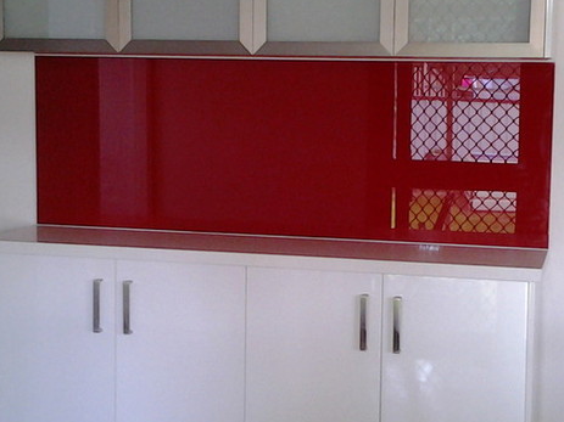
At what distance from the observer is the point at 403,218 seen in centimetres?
320

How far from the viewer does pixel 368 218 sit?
3.23 meters

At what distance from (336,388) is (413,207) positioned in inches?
26.4

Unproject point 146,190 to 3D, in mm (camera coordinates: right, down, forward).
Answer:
(-482, -75, 3460)

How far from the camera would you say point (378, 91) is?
125 inches

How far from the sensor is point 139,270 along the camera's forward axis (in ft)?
10.1

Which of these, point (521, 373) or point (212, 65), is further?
point (212, 65)

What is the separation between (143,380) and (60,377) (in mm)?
290

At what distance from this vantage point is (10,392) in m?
3.25

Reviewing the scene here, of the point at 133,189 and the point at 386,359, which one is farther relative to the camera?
the point at 133,189

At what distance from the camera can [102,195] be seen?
11.4 feet

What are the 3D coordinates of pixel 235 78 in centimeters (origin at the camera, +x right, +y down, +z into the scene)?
(-16, -46, 333)

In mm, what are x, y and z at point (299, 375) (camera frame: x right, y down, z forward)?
(54, 504, 2956)

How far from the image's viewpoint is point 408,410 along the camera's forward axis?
287 centimetres

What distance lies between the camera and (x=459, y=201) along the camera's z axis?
314cm

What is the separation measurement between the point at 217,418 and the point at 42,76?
1377mm

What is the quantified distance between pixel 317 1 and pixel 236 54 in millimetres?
301

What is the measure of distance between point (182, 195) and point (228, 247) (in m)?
0.42

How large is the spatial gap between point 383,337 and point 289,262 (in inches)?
14.3

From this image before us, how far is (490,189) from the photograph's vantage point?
3104 mm
